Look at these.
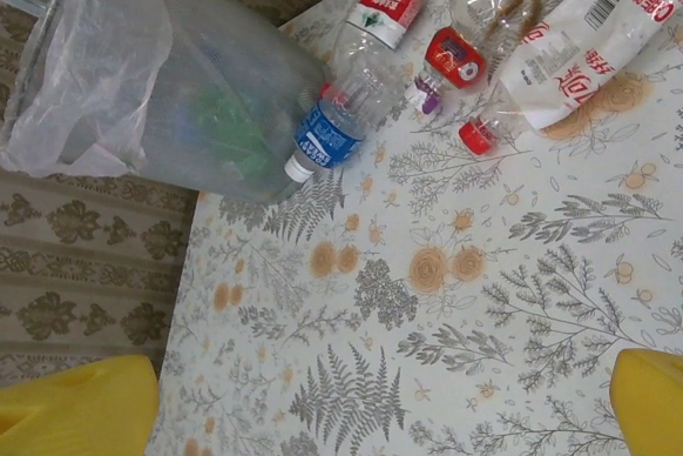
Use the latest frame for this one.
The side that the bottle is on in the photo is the right.
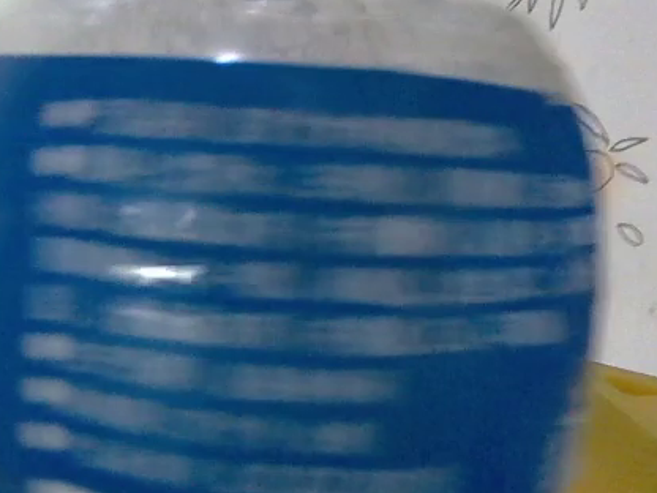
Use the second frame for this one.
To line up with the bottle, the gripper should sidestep left.
